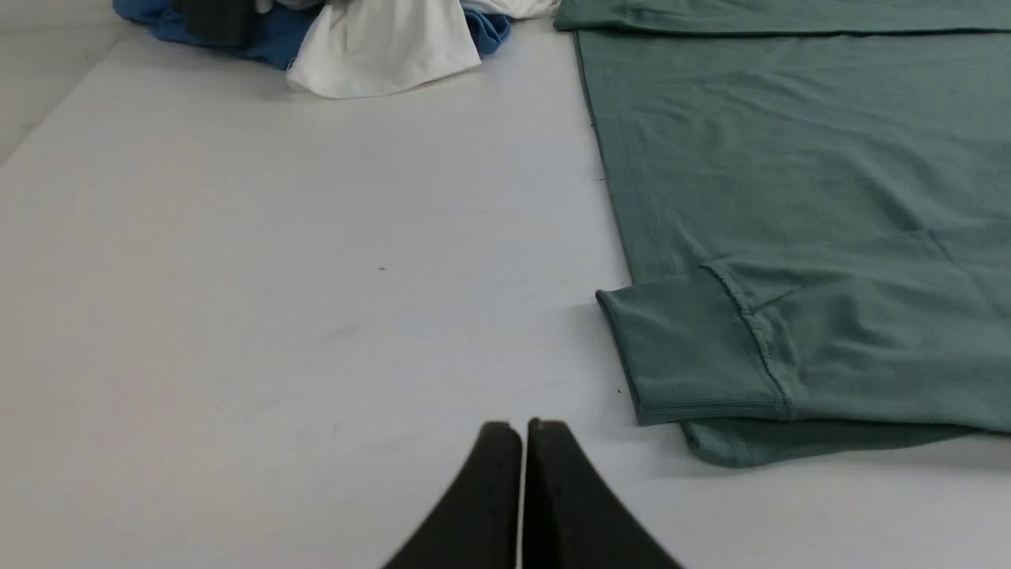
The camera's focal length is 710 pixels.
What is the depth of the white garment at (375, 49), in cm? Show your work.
True size: about 13.0 cm
Opposite edges: (300, 49), (475, 49)
Size in pixels = 475 - 300 = 175 px
Distance from the camera = focal length * true size / size in pixels = 710 * 13.0 / 175 = 52.7 cm
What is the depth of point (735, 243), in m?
0.368
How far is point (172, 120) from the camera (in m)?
0.518
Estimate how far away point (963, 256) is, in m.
0.347
